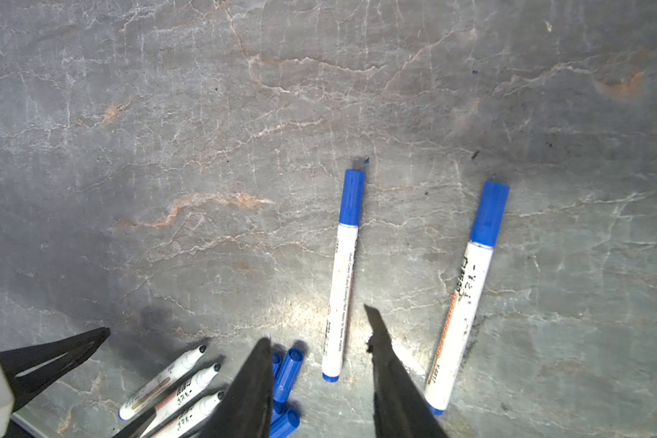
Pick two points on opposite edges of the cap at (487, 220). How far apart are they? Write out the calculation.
True size ≈ 3.4 cm
Endpoints: (482, 244), (497, 183)
Apparent size = √((497 − 482)² + (244 − 183)²) = 63 px
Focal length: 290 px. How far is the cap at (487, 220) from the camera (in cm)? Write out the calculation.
Depth = focal length × true size ÷ apparent size = 290 × 3.4 ÷ 63 = 15.7 cm
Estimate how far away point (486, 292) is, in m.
0.179
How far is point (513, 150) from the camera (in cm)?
17.1
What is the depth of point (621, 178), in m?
0.155
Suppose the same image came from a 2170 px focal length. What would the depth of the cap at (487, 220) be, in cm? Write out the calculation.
Depth = focal length × true size ÷ apparent size = 2170 × 3.4 ÷ 63 = 117.1 cm
